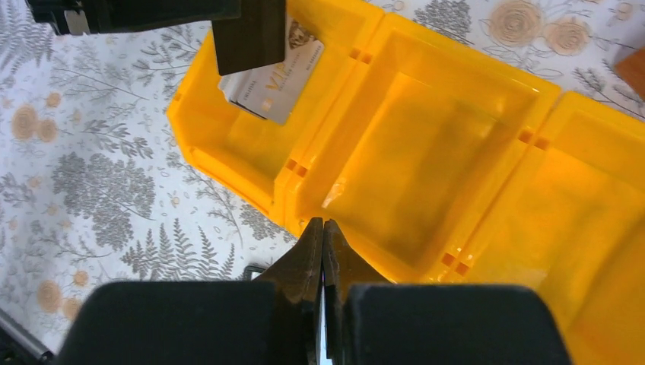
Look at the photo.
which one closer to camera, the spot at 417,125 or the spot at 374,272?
the spot at 374,272
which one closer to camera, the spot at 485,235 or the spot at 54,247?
the spot at 485,235
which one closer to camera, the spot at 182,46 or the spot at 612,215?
the spot at 612,215
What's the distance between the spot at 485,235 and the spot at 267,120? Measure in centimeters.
22.2 cm
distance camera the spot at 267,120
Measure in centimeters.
32.6 cm
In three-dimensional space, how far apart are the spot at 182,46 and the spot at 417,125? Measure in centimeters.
26.6 cm
